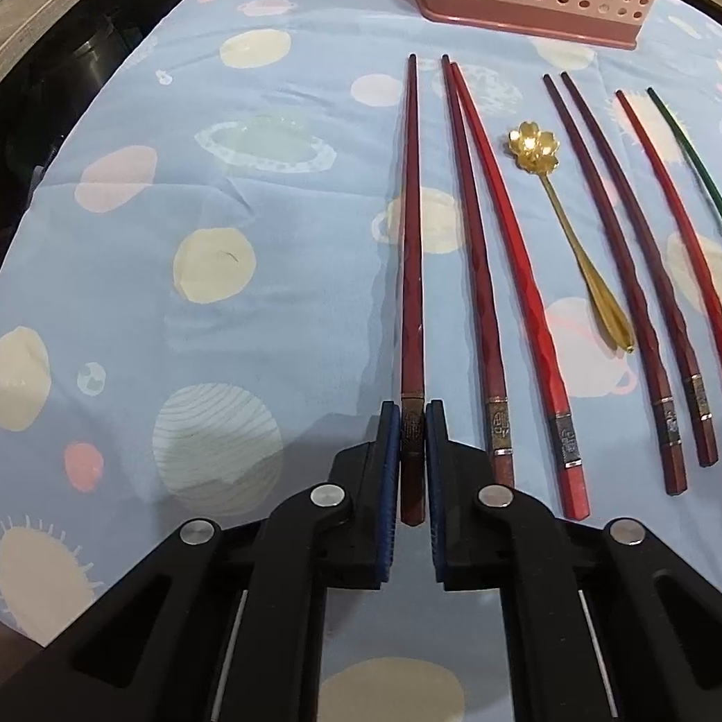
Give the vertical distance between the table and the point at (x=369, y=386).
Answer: It's 0.000 meters up.
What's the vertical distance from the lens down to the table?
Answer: It's 0.142 meters up.
